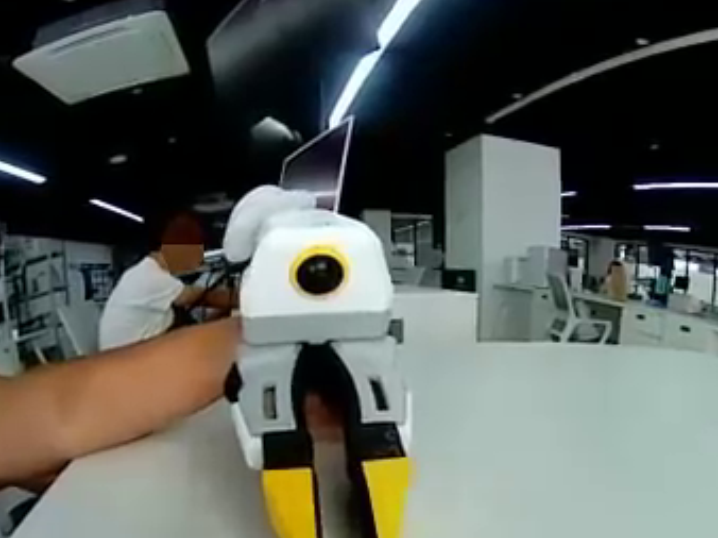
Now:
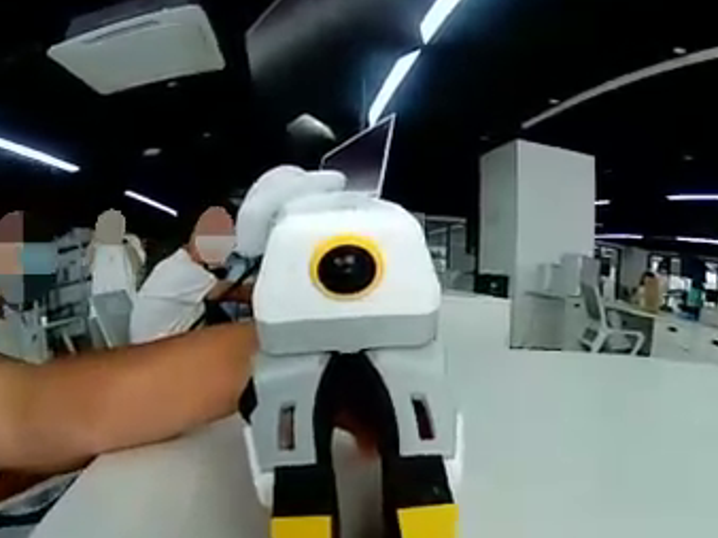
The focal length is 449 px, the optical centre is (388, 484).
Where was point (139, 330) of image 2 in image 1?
[108, 338]
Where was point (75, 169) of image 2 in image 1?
[41, 179]
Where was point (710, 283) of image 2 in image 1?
[679, 270]
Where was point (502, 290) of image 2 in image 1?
[469, 284]
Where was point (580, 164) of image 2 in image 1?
[546, 157]
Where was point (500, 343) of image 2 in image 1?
[467, 336]
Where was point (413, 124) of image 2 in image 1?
[374, 124]
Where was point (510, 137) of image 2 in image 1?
[475, 132]
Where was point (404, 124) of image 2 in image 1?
[365, 125]
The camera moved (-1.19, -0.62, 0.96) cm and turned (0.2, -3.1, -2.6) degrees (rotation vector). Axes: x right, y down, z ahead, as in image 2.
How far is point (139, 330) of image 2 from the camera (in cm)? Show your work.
Same point in image 1: (108, 338)
Lens distortion: too large to triangulate
Estimated depth ≈ 143.6 cm
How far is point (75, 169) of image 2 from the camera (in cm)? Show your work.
Same point in image 1: (41, 179)
Lens distortion: too large to triangulate
Estimated depth ≈ 321.5 cm
